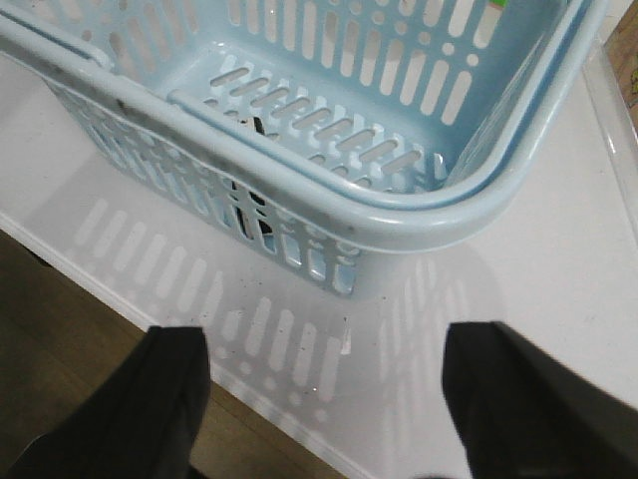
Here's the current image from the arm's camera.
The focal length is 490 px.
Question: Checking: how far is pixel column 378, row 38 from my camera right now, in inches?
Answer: 15.1 inches

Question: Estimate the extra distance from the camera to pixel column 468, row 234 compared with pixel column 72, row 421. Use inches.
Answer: 4.4 inches

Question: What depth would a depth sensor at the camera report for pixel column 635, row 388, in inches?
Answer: 13.3 inches

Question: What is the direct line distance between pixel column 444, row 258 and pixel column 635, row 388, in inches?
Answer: 6.0 inches

